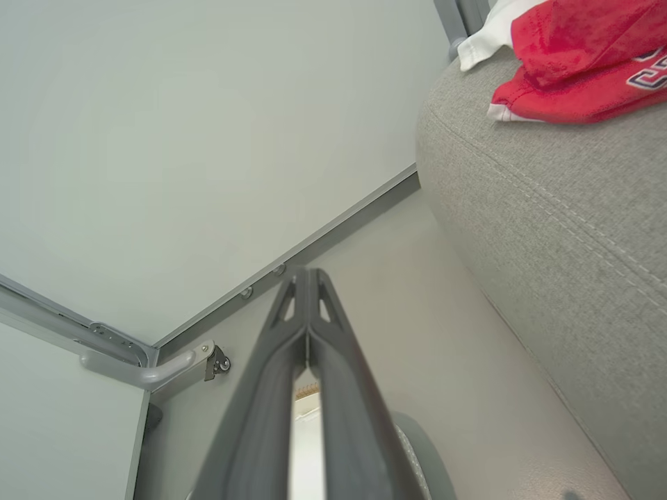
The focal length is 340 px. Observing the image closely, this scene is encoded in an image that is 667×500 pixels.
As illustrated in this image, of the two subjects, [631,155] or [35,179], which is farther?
[35,179]

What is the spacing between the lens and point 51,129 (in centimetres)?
49.4

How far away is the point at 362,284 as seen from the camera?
2.307 feet

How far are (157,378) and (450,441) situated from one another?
2.037 feet

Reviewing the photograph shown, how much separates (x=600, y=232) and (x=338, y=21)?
497 mm

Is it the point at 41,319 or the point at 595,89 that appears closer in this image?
the point at 595,89

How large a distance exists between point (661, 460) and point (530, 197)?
153 millimetres

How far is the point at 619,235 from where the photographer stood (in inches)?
7.11

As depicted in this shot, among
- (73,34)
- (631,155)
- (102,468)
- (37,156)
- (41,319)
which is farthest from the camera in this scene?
(41,319)

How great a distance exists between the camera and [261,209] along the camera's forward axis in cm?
69.1

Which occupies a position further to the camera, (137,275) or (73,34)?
(137,275)

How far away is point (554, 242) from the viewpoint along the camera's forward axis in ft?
0.70

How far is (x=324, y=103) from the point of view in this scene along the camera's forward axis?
23.42 inches

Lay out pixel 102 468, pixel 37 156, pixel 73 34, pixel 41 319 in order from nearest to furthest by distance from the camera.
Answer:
pixel 73 34 < pixel 37 156 < pixel 102 468 < pixel 41 319

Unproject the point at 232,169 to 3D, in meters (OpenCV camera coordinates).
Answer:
(-0.190, -0.151, 0.624)

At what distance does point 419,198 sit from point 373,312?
27.7cm

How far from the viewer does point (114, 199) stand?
23.48 inches

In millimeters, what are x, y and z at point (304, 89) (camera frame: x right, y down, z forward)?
(-49, -272, 570)

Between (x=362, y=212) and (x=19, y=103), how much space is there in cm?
68.3

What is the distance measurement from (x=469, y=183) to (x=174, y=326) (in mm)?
795

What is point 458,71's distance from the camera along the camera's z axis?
0.33m

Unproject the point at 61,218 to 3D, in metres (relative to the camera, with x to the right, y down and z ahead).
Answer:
(-0.519, -0.061, 0.589)

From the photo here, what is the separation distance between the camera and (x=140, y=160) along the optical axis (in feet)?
1.85
